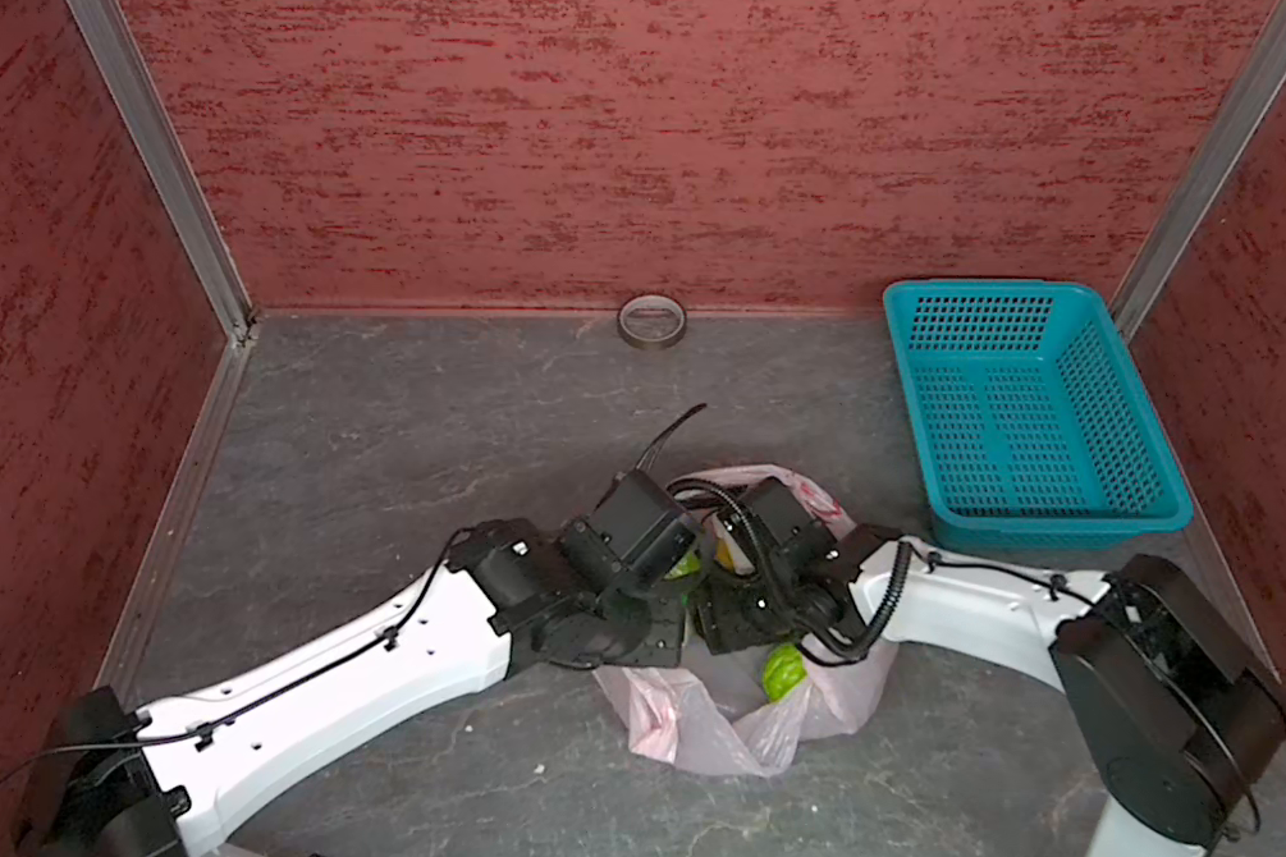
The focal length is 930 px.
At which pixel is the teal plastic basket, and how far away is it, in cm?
(1035, 425), 113.0 cm
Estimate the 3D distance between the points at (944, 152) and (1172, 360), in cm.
41.5
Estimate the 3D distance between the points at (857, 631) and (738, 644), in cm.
17.1
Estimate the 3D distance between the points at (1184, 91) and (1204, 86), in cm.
2.0
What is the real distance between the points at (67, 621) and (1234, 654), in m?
0.982
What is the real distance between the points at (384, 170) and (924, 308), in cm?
67.9
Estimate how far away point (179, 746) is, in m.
0.428
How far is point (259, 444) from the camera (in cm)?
110.5
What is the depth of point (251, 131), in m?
1.061
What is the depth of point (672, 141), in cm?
105.9
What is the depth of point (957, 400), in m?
1.154
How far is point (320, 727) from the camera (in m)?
0.458
